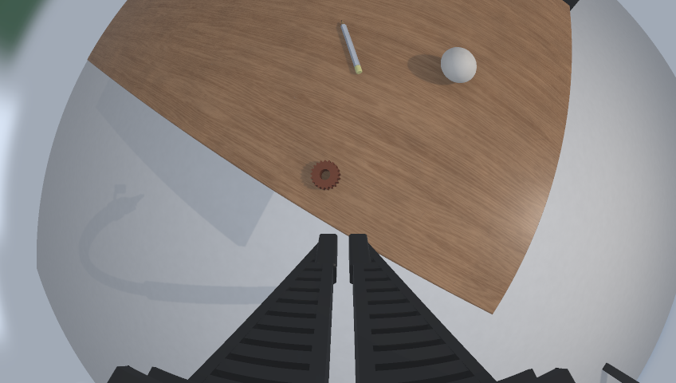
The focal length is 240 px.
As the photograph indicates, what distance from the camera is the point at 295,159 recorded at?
1.143 feet

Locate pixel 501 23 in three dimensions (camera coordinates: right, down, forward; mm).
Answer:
(329, -337, 325)

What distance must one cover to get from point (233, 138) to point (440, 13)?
44.1 cm

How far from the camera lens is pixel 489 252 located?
300 millimetres

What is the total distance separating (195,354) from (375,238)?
177.7 cm

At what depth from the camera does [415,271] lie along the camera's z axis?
1.025ft

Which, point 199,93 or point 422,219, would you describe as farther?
point 199,93

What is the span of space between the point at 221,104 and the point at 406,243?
379 mm

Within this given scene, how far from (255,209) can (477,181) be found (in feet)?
3.798

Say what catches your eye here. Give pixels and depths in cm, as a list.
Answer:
- ball (458, 65): 28.0 cm
- gear (320, 170): 32.7 cm
- pencil (351, 49): 34.5 cm

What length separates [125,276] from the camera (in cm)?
137.5

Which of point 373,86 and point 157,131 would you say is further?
point 157,131

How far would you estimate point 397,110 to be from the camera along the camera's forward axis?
33.6cm

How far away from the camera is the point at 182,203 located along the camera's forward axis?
133.6cm

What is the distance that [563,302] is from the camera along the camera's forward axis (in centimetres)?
96.4

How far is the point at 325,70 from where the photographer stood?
1.169 feet

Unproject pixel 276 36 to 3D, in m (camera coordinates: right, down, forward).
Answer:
(-0.115, -0.288, 0.377)

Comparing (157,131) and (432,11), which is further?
(157,131)
